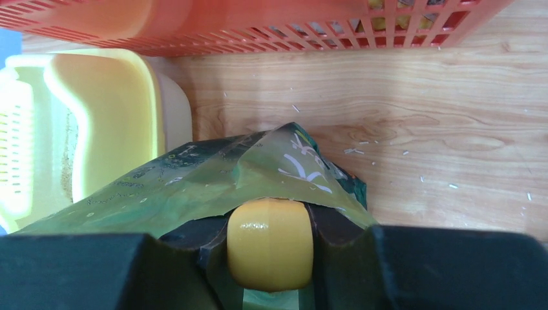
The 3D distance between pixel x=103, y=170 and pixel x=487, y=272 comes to 29.2cm.
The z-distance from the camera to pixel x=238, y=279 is 8.2cm.
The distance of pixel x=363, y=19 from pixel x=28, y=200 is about 53.4cm.
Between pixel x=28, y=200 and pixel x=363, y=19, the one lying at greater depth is pixel x=28, y=200.
